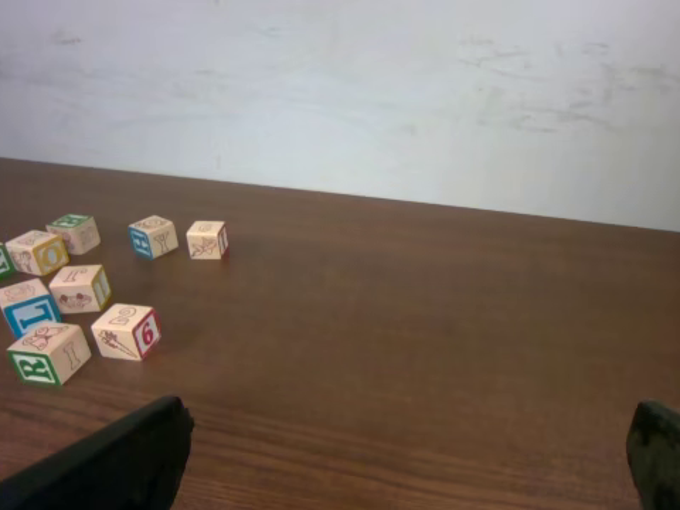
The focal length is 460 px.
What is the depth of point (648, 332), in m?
0.403
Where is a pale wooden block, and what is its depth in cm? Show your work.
Position in the image: (50, 353)
Opposite edges: (32, 330), (69, 377)
Size in the image = √((69 − 32)² + (377 − 330)²) = 60 px
Real size ≈ 4.0 cm
Depth = focal length × real size ÷ size in the image = 460 × 4.0 ÷ 60 = 30.7 cm
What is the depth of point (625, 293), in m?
0.457
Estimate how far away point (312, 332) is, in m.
0.380
